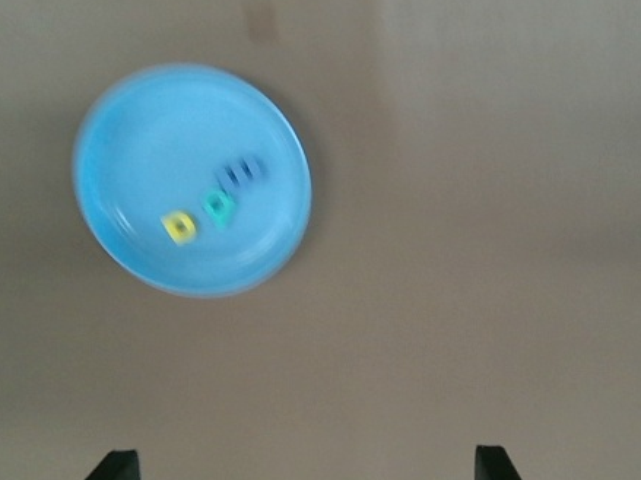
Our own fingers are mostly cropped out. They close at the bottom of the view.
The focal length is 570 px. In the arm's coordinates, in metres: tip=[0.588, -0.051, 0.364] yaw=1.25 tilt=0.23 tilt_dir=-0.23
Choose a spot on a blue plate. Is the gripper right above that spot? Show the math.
Blue plate: at (190, 171)
Going straight down, the gripper lands at: (324, 187)
Error right in the image: about -0.118 m
Error up in the image: about 0.019 m
Image right, in the arm's axes = (cos(yaw), sin(yaw)) = (cos(1.25), sin(1.25)) = (0.315, 0.949)
Image up, in the arm's axes = (-sin(yaw), cos(yaw)) = (-0.949, 0.315)
Move = error right * image right + error up * image up = -0.118 * (0.315, 0.949) + 0.019 * (-0.949, 0.315) = (-0.055, -0.106) m
Goal = tip + move = (0.588, -0.051) + (-0.055, -0.106) = (0.533, -0.157) m
Length of the move = sqrt((-0.055)^2 + (-0.106)^2) = 0.119 m
Lined up (within 0.02 m)? 0.119 >= 0.02, so no
